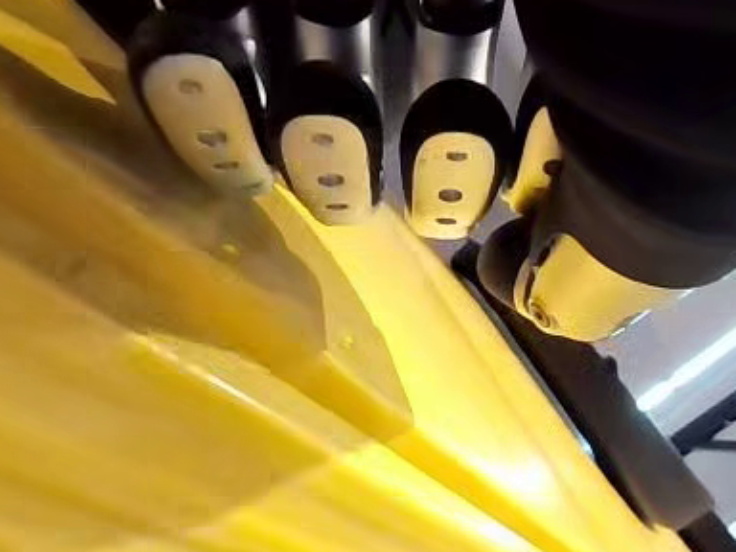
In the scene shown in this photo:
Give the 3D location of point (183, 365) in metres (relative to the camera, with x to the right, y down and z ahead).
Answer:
(-0.025, 0.012, 0.088)

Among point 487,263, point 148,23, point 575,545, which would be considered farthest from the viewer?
point 575,545

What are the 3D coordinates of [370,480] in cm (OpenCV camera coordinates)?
(0.1, 3.4, 10.1)

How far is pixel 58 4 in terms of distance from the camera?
0.118 meters

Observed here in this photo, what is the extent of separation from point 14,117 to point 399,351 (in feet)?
0.267

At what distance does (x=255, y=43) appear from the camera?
0.088 meters

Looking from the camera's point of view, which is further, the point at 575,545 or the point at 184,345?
the point at 575,545

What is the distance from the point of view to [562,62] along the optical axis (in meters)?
0.066

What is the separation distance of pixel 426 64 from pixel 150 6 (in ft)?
0.215

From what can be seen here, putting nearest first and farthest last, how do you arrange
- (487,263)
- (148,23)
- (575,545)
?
(148,23), (487,263), (575,545)

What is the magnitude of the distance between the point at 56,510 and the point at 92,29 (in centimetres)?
9.0

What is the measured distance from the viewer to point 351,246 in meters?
0.190

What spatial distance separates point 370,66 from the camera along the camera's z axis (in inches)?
3.89

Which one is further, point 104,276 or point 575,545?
point 575,545

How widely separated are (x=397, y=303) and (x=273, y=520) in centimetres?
9.2

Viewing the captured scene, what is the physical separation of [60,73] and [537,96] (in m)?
0.078

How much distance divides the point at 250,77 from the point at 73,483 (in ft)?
0.195

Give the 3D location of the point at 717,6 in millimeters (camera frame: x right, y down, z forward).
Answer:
(33, -26, 50)

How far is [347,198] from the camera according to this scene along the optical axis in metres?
0.108

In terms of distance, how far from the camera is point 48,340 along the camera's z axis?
0.082 meters

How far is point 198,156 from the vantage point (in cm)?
9.9

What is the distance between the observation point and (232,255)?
0.097 meters

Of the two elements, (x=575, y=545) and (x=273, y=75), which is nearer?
(x=273, y=75)
